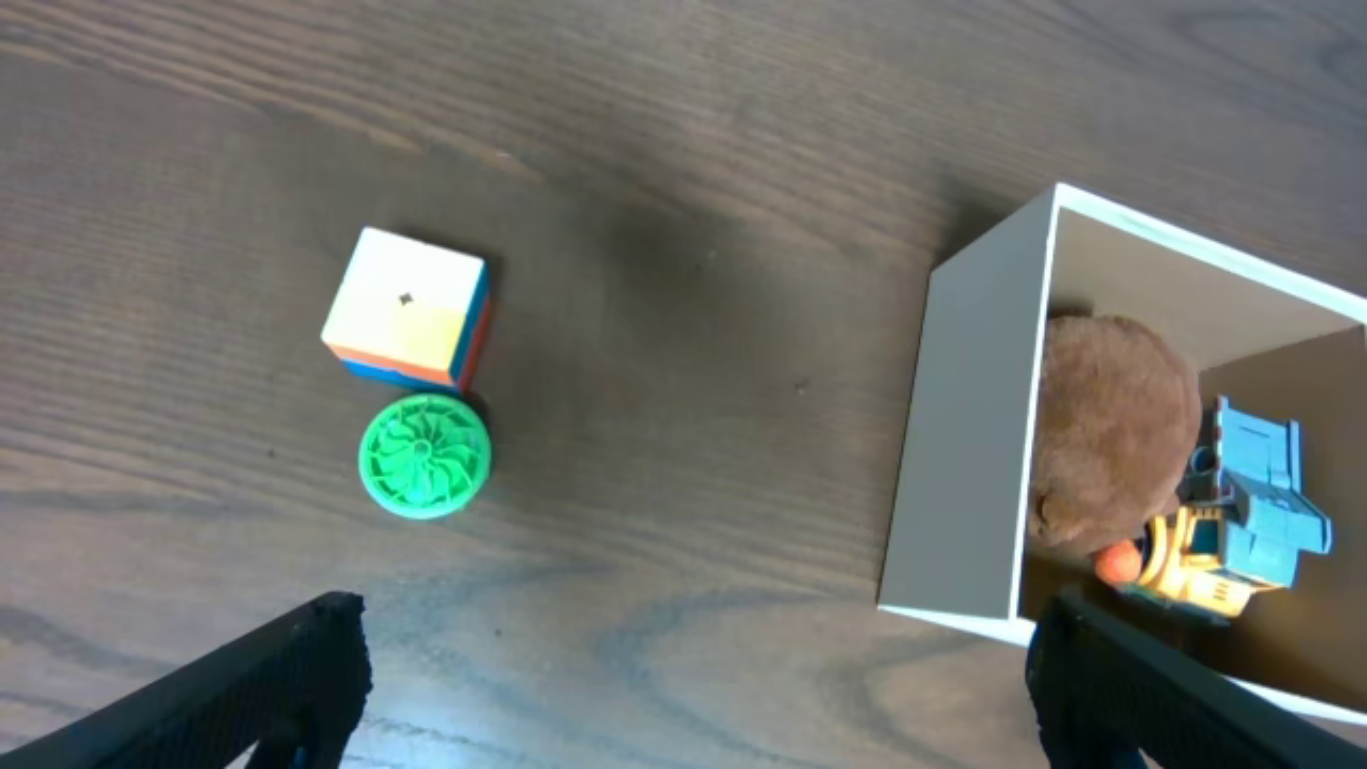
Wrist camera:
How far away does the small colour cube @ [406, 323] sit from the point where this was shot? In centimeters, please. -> 27.1 cm
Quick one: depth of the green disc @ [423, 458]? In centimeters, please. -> 28.2 cm
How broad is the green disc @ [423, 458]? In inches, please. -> 2.0 in
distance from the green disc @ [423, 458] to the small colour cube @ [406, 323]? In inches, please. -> 2.2 in
